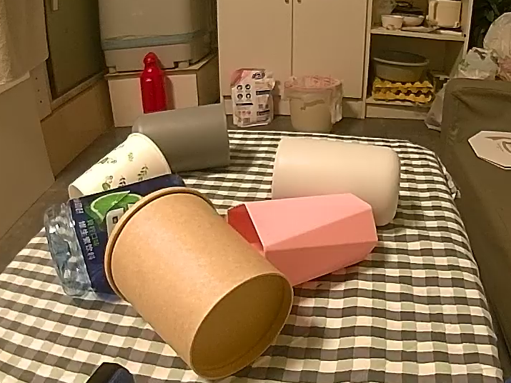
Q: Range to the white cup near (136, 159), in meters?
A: 0.363
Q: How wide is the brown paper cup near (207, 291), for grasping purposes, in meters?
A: 0.070
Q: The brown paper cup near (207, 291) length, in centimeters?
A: 11.6
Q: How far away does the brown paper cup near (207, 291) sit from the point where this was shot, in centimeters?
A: 21.0
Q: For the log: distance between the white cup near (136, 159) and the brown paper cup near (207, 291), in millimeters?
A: 212
